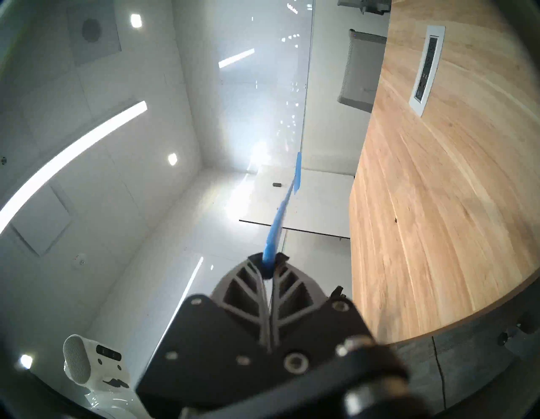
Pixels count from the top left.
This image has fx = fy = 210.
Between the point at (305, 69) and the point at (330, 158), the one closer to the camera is the point at (305, 69).
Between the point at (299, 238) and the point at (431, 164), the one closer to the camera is the point at (431, 164).
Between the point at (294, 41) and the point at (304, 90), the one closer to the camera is the point at (294, 41).
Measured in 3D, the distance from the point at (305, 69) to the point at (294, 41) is 1 foot.
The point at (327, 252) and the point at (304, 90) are 7 feet apart.
